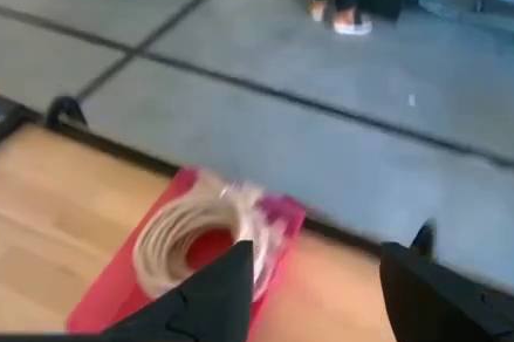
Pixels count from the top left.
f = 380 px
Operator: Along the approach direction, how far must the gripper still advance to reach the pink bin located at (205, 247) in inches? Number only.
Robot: 14.3
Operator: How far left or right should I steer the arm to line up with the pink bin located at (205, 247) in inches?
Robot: left by 4.7
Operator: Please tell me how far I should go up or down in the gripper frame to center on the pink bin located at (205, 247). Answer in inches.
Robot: down by 7.7
